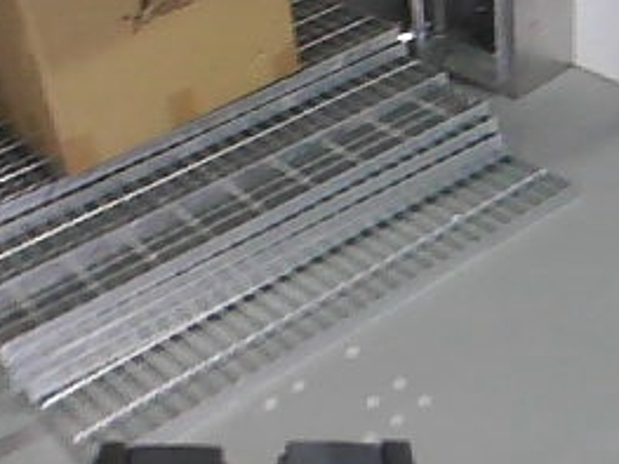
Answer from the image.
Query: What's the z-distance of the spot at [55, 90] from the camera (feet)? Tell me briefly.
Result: About 5.9 feet from the camera.
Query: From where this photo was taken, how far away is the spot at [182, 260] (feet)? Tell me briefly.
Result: It's roughly 5.9 feet from the lens.
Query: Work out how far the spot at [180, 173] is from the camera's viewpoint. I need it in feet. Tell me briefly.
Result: Close to 6.4 feet.
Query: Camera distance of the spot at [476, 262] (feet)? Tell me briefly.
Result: 6.3 feet from the camera.
